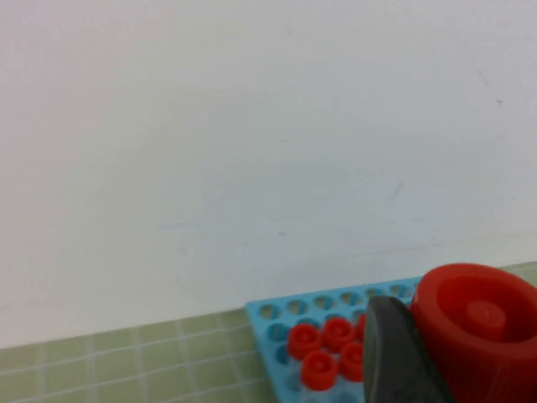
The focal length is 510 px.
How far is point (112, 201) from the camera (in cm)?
54.2
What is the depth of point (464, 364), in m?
0.10
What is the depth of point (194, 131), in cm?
52.4
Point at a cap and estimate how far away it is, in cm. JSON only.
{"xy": [320, 365], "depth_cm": 45.2}
